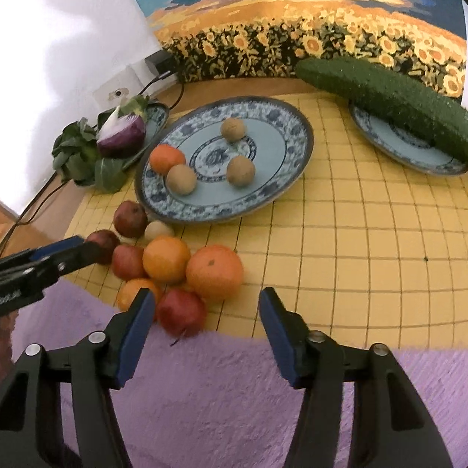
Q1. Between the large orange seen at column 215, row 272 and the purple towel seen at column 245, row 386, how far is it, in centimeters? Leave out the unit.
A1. 7.0

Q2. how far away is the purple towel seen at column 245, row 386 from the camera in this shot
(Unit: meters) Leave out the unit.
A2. 0.108

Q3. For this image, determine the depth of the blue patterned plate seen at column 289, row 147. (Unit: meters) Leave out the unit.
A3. 0.185

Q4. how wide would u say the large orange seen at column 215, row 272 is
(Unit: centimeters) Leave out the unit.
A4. 3.5

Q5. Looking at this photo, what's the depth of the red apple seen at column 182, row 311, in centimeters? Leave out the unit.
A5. 12.7

